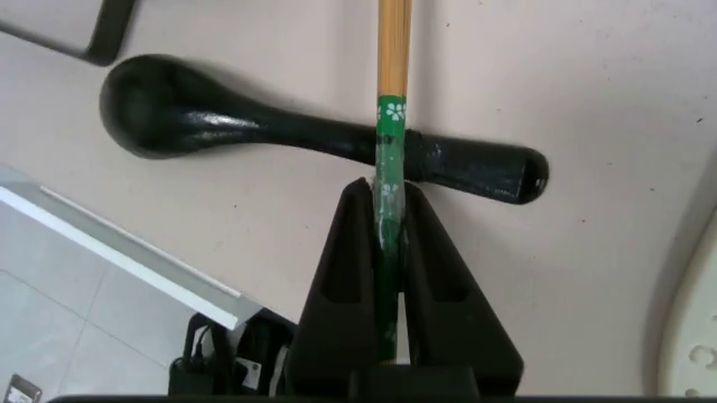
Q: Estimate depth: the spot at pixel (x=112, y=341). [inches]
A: 43.8 inches, roughly.
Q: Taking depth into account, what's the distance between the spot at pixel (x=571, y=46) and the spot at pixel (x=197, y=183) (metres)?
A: They're about 0.145 metres apart.
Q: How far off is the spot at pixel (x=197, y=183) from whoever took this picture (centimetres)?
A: It's about 14.4 centimetres away.
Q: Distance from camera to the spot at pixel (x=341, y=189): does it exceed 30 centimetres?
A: nope
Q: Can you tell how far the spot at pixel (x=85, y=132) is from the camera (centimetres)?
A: Roughly 15.2 centimetres.
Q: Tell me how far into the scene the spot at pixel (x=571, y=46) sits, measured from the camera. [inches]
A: 4.7 inches from the camera.
